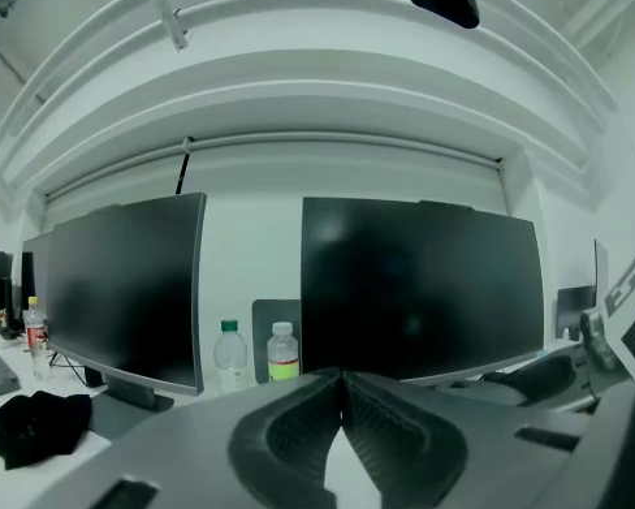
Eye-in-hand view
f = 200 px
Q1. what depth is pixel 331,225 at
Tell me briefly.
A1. 30.7 cm, roughly.

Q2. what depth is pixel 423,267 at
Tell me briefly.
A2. 28.6 cm, roughly.

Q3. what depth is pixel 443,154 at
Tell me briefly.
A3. 87.4 cm, roughly.

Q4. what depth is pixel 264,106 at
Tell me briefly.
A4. 74.3 cm, roughly.

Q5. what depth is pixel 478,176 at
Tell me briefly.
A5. 86.4 cm, roughly.

